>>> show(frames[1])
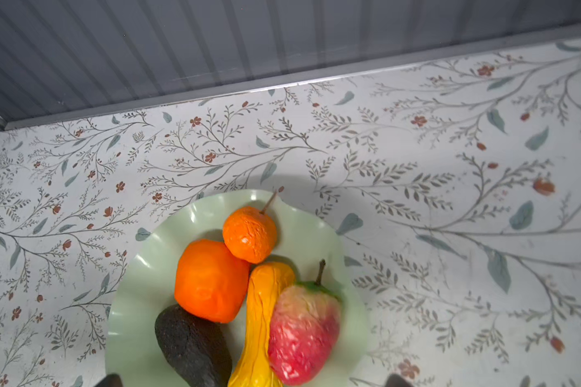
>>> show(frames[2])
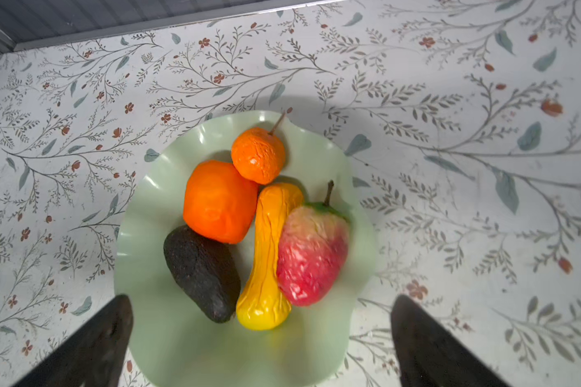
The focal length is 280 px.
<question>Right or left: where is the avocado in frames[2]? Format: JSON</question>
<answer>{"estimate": "left"}</answer>
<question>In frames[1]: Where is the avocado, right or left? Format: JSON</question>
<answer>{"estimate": "left"}</answer>
